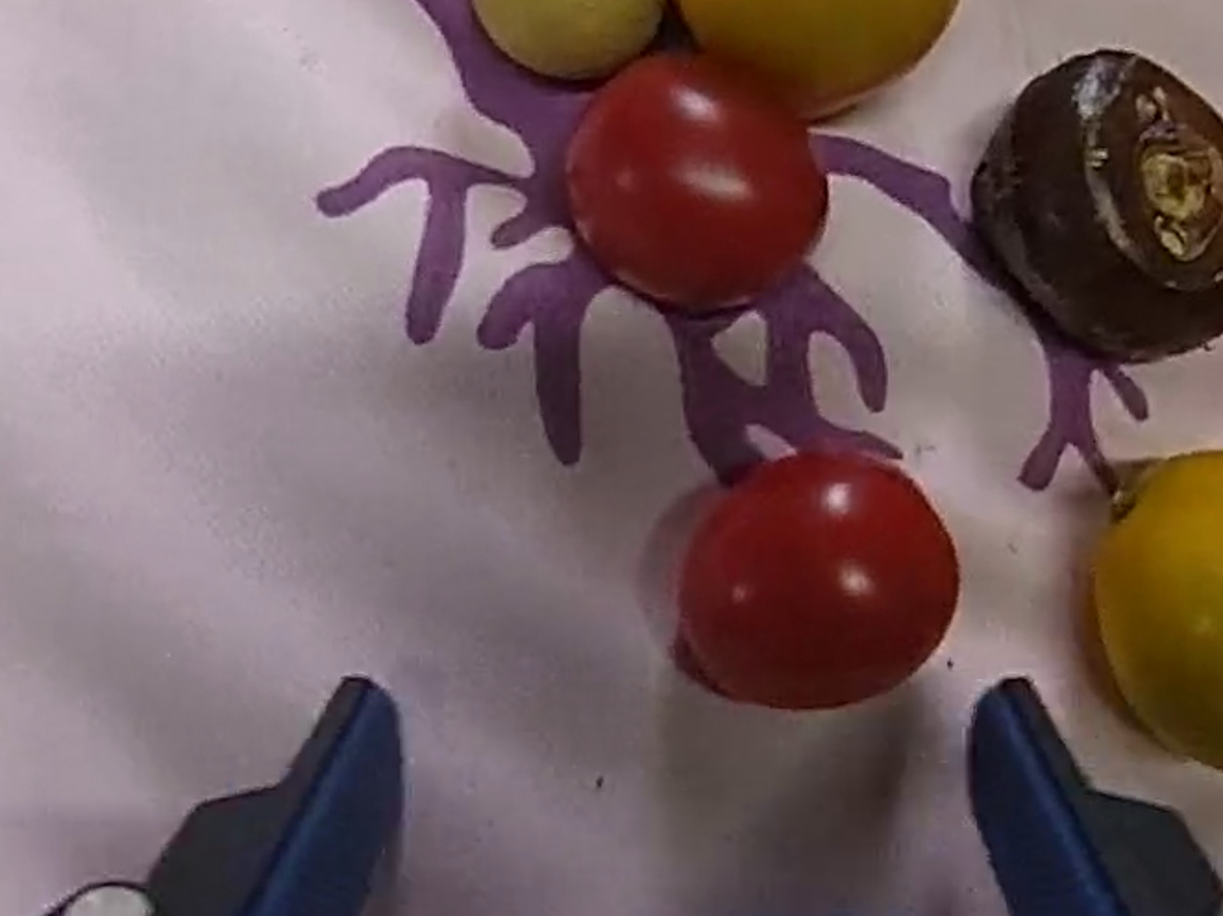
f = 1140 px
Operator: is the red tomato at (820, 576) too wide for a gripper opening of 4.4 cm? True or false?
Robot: False.
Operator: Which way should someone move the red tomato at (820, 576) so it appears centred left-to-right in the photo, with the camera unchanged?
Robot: Left.
